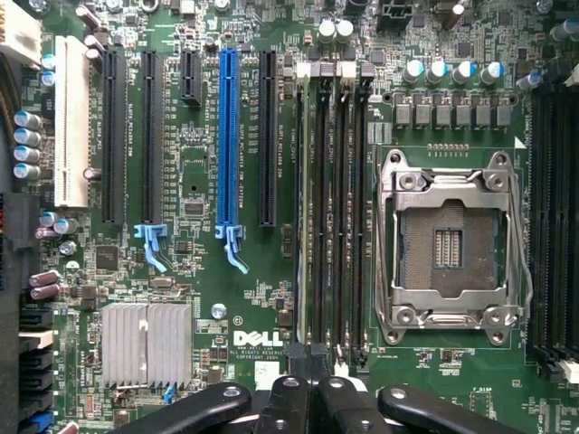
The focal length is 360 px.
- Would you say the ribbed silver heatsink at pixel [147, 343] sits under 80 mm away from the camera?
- Nope
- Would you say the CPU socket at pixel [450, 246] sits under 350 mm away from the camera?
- Yep
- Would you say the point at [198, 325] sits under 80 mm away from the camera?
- Nope
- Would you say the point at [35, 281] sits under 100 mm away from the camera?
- Nope
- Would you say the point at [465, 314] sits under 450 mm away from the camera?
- Yep
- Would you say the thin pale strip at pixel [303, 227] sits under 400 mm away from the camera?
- Yep
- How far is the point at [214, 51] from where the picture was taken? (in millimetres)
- ~194 mm
